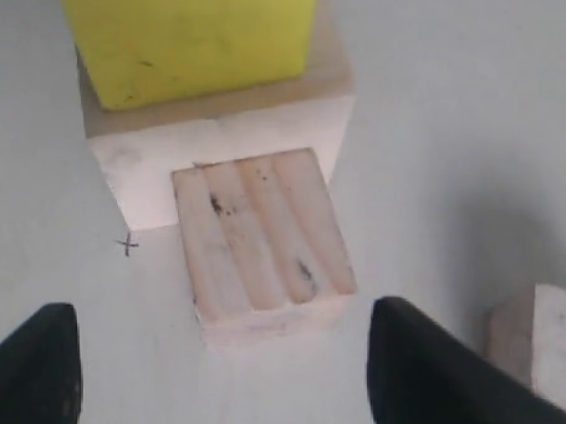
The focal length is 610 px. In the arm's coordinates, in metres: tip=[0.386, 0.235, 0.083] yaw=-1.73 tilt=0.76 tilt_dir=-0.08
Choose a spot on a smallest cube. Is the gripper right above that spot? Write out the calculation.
Smallest cube: pixel (264, 234)
Where the gripper would land: (237, 386)
Offset right in the image ≈ 0.010 m
Offset up in the image ≈ 0.041 m
Image right, in the arm's axes = (cos(yaw), sin(yaw)) = (cos(-1.73), sin(-1.73)) = (-0.159, -0.987)
Image up, in the arm's axes = (-sin(yaw), cos(yaw)) = (0.987, -0.159)
Move = offset right * image right + offset up * image up = 0.010 * (-0.159, -0.987) + 0.041 * (0.987, -0.159) = (0.039, -0.016) m
New position = tip + move = (0.386, 0.235) + (0.039, -0.016) = (0.425, 0.219) m
Distance to move = sqrt(0.039^2 + (-0.016)^2) = 0.042 m
Lined up (within 0.02 m)? 0.042 >= 0.02, so no
